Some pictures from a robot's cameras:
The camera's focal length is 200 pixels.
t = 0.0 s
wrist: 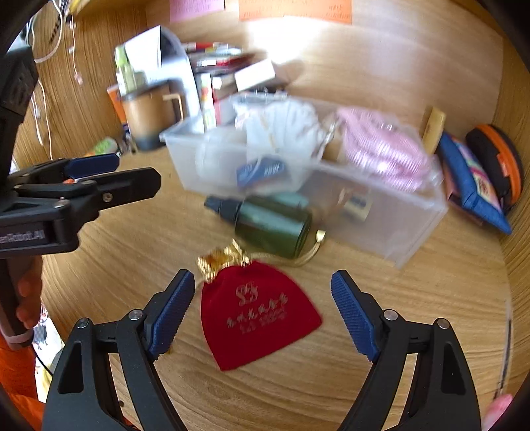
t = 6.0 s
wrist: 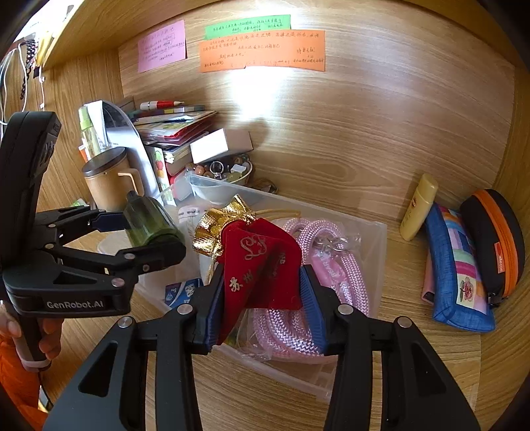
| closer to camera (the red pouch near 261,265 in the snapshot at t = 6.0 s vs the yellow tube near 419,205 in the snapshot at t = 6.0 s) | red pouch |
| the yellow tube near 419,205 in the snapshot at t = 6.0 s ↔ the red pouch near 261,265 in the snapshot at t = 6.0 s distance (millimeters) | 249 |
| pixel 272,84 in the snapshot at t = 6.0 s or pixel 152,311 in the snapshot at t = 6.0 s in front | pixel 152,311 in the snapshot at t = 6.0 s |
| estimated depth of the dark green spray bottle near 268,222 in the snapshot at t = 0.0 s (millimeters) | 151 |
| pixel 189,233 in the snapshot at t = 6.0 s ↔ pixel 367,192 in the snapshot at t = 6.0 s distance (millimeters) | 267 |
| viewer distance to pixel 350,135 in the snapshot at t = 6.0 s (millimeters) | 256 |
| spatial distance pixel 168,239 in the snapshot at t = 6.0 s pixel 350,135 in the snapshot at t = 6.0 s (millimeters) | 267 |
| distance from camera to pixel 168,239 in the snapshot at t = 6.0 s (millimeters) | 134 |
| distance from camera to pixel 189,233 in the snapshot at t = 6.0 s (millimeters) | 192 |
